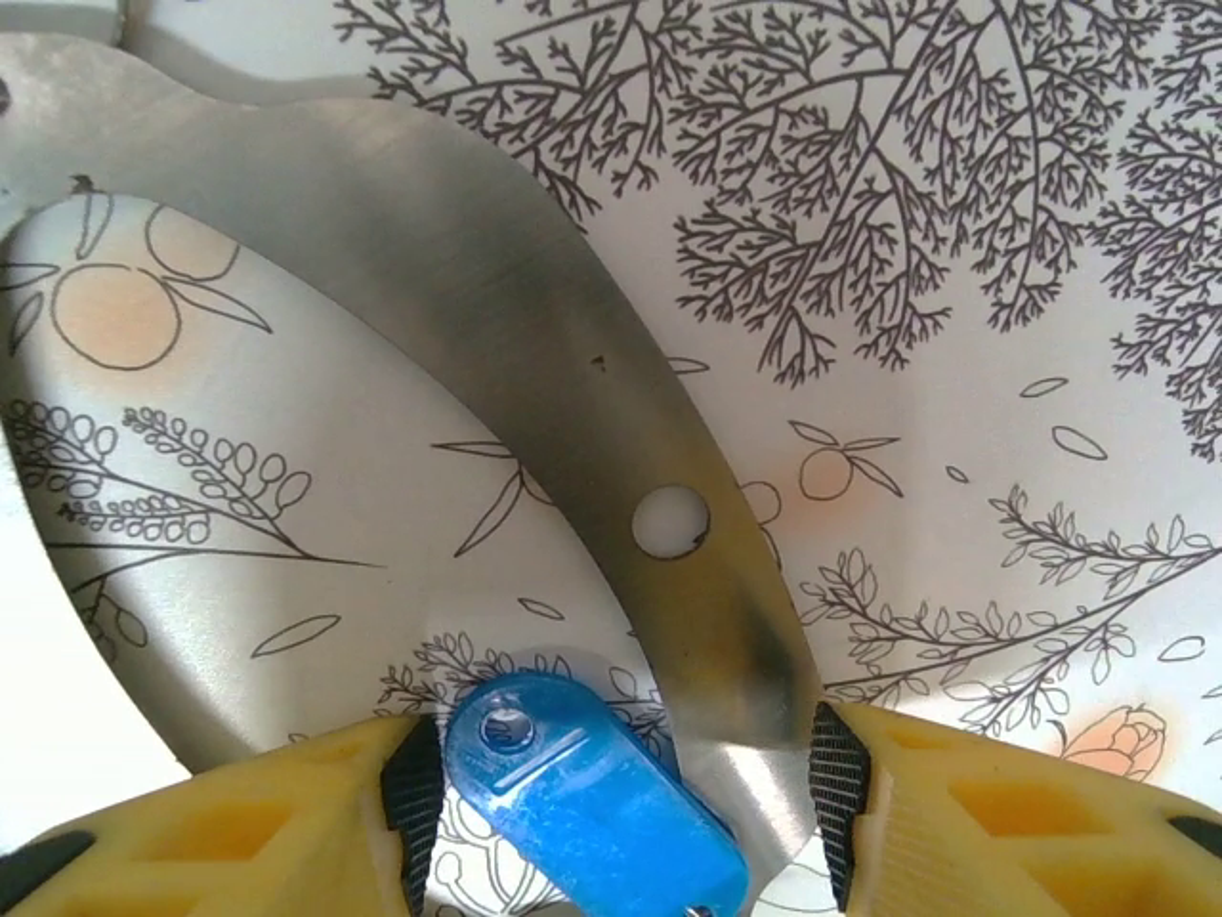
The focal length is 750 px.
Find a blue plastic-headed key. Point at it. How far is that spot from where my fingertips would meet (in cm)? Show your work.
Where the fingertips would meet: pixel (626, 742), depth ≈ 9.3 cm
Blue plastic-headed key: pixel (541, 755), depth ≈ 9.2 cm
Ahead = object depth − fingertip depth = 9.2 − 9.3 = -0.1 cm
Right of the fingertips ≈ -1.0 cm
Down from the fingertips ≈ 0.1 cm
Straight-line distance = √(ahead² + right² + down²) = √((-0.1)² + (-1.0)² + 0.1²) = 1.0 cm
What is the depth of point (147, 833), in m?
0.063
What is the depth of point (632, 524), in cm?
8.7
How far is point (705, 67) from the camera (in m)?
0.073
